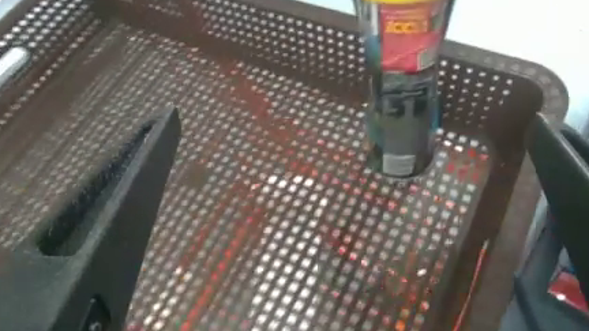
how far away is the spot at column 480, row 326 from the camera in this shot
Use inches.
10.4

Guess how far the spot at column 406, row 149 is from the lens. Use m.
0.333

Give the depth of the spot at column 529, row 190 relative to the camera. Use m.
0.297

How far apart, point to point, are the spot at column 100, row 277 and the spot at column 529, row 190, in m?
0.290

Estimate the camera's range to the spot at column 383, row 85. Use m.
0.274

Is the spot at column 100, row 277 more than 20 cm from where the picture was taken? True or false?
false

